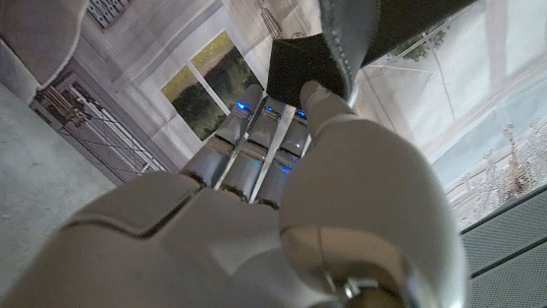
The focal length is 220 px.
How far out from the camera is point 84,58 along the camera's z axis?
0.391m

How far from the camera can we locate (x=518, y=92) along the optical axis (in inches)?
16.04

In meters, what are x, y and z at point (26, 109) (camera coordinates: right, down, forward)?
(-0.462, -0.076, 0.410)

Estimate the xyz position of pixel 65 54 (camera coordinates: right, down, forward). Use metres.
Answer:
(-0.364, -0.160, 0.383)

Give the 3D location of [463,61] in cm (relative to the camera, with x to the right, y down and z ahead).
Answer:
(31.3, -14.1, 35.9)

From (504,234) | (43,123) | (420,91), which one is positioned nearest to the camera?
(420,91)

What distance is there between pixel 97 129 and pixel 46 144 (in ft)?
0.418

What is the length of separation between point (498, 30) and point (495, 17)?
0.023m

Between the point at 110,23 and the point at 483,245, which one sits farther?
the point at 483,245

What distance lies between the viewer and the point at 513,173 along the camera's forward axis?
0.482 meters

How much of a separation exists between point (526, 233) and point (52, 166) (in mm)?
1830

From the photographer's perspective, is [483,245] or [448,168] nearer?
[448,168]

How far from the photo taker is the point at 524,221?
3.577 feet

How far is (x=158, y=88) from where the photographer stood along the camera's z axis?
0.418 m

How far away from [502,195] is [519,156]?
9.0 centimetres

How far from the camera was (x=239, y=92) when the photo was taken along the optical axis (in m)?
0.429

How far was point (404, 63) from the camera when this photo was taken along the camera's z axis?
36.5 centimetres

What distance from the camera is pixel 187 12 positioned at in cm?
37.5

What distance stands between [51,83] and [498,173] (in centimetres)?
89.8

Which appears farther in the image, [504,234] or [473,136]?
[504,234]

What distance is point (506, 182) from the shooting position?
483 millimetres

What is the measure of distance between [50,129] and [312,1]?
21.19 inches

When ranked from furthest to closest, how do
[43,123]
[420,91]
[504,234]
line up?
1. [504,234]
2. [43,123]
3. [420,91]
